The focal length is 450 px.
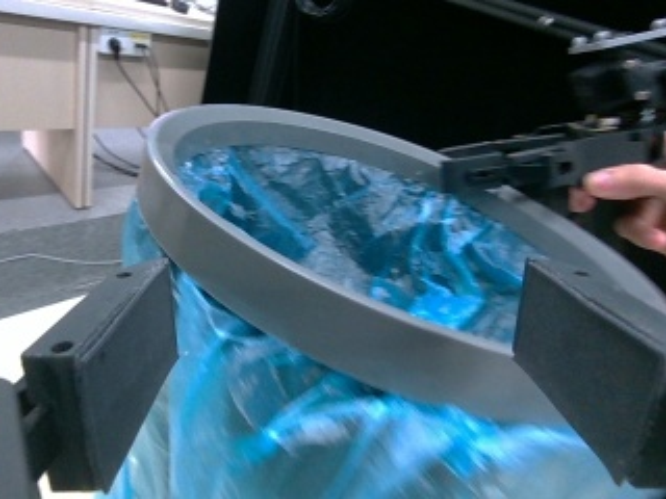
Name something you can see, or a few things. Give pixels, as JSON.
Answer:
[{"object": "bag", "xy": [286, 437]}, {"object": "ring", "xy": [327, 333]}]

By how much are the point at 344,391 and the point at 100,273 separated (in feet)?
4.87

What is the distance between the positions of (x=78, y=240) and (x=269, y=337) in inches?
63.72

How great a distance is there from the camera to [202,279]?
0.15 m

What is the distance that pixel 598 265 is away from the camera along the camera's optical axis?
0.27 meters

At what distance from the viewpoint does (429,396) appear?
140 millimetres

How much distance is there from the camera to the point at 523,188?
0.31 metres

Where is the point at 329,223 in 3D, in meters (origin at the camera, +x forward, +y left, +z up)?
(0.313, 0.003, 0.018)

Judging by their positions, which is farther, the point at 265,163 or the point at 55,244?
the point at 55,244

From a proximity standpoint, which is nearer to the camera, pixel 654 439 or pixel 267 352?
pixel 654 439

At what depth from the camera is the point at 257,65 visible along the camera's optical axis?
4.705ft

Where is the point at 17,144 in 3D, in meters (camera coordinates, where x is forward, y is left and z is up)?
(1.905, 1.388, 0.463)

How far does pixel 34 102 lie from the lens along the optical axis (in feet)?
4.52

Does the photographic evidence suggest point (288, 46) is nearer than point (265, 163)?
No

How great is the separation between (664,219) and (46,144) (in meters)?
1.99

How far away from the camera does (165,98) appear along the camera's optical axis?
1.65m

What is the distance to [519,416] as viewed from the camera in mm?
131

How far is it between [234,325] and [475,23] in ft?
3.55
